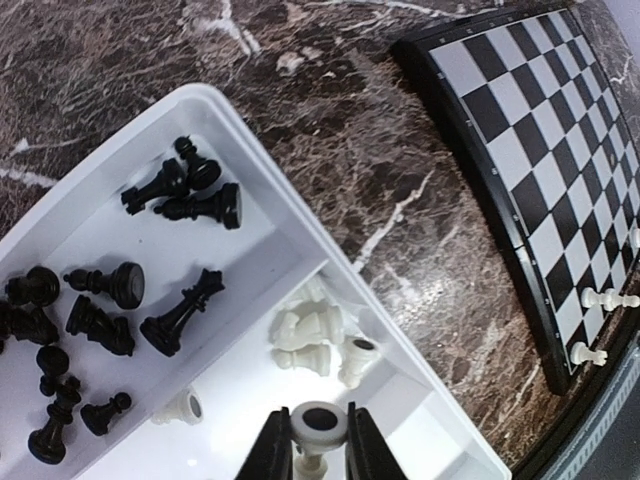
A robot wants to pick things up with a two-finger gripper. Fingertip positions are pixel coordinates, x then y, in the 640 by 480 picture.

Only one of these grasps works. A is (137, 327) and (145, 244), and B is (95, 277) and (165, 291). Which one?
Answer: B

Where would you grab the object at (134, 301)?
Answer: [[97, 289], [164, 279]]

